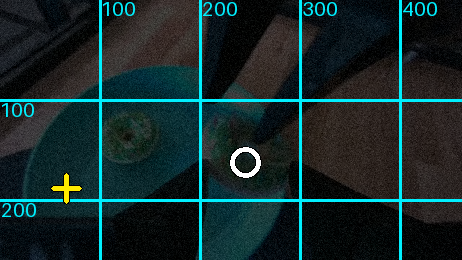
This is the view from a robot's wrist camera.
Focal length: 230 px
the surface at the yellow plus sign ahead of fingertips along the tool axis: 6.4 cm.
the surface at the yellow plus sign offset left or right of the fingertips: 14.5 cm left.
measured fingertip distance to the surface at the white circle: 0.9 cm.
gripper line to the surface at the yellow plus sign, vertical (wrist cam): 5.1 cm down.
